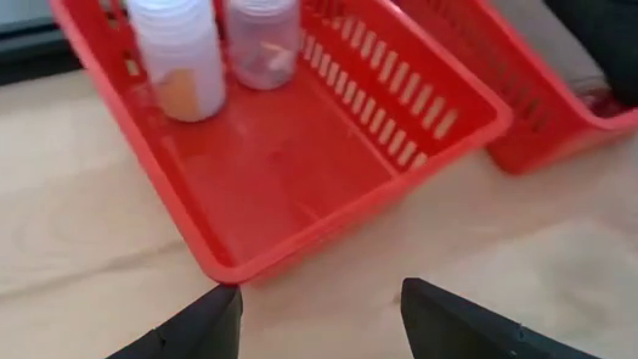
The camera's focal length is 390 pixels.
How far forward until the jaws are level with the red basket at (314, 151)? ~94 millimeters.
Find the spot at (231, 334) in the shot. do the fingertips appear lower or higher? Higher.
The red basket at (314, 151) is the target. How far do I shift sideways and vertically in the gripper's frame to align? Right by 3 millimeters, up by 23 millimeters.
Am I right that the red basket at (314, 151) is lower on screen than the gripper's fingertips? No.
